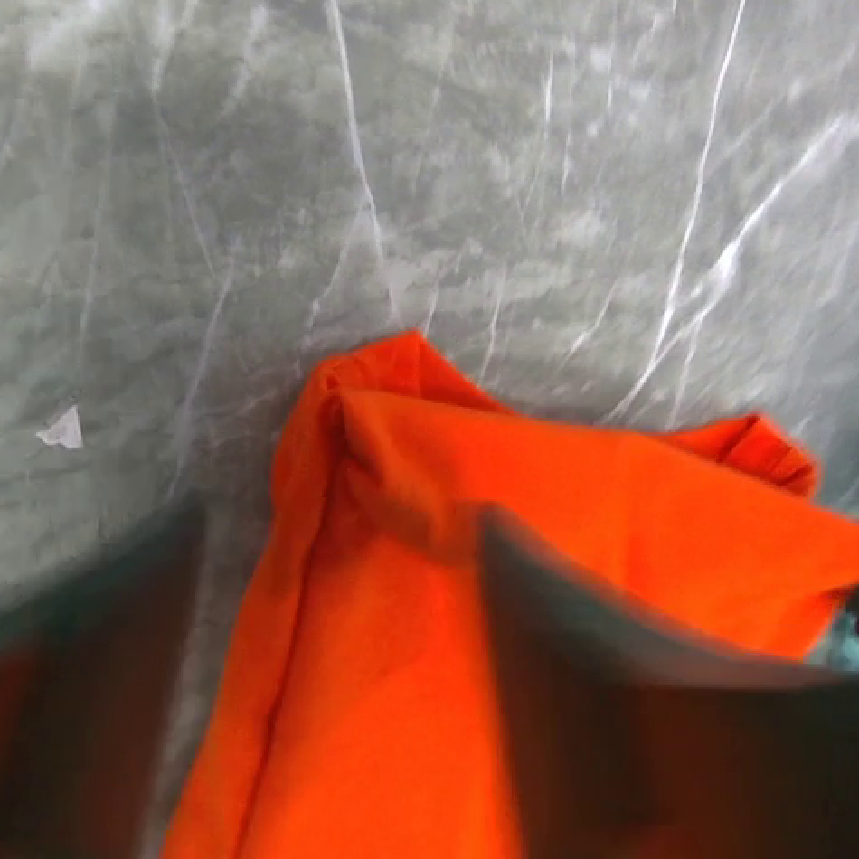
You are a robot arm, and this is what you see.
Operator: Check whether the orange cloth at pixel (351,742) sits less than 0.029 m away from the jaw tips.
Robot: no
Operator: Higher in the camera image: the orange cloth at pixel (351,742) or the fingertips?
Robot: the fingertips
